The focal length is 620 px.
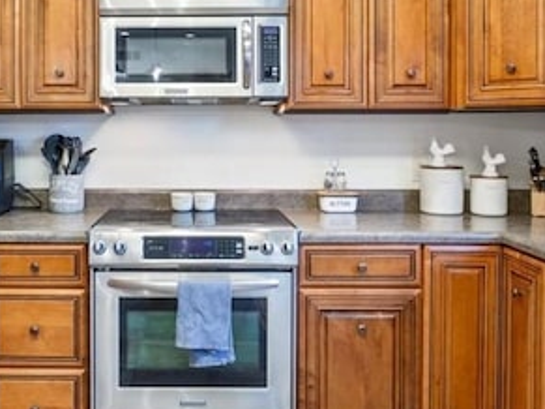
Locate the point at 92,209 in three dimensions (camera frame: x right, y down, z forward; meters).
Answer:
(-0.88, 0.02, 2.96)

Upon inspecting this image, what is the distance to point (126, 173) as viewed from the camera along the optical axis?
303 centimetres

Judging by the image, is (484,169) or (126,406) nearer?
(126,406)

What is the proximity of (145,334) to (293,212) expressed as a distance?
3.18 feet

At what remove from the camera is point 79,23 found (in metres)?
2.61

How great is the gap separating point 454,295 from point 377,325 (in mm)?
318

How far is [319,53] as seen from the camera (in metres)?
2.76

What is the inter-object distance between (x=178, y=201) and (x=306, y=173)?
2.17 ft

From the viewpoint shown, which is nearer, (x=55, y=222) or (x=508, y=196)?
(x=55, y=222)

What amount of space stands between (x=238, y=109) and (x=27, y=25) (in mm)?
1084

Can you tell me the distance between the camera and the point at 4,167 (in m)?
2.73

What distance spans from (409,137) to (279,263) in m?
1.13

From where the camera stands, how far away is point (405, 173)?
3194mm

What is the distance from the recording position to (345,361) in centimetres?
256

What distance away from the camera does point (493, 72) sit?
2658mm

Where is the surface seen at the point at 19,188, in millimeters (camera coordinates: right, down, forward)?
(-1249, -77, 2938)

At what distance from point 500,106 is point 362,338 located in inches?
43.4

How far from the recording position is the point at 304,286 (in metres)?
2.51

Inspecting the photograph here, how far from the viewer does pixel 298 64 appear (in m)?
2.74

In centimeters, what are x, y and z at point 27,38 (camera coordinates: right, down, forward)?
(-109, -73, 259)

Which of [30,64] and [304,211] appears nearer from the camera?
[30,64]
